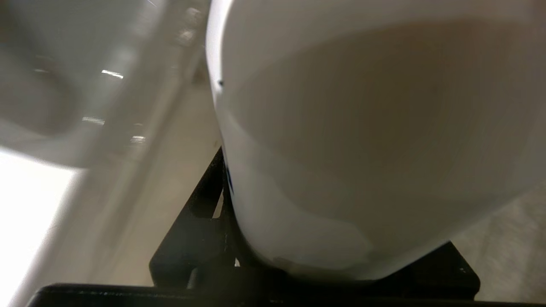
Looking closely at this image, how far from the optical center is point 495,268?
0.496 meters

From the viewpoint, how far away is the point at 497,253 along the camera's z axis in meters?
0.501

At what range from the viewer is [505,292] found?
48.8 centimetres

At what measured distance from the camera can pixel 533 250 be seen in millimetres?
502
